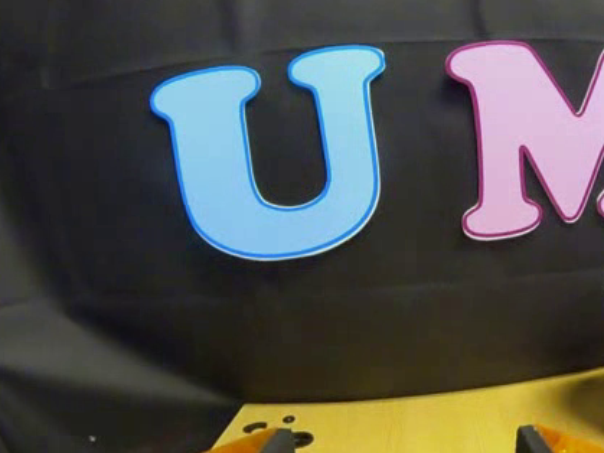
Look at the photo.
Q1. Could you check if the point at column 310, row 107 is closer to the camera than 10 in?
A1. no

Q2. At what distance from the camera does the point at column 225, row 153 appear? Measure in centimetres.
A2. It's 57.1 cm away.

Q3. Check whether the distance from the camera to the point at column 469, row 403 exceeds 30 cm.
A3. yes

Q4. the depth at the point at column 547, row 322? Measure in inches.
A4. It's 22.2 in away.

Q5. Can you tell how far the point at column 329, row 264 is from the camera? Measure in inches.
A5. Approximately 23.3 in.

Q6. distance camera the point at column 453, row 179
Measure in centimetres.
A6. The depth is 53.9 cm.

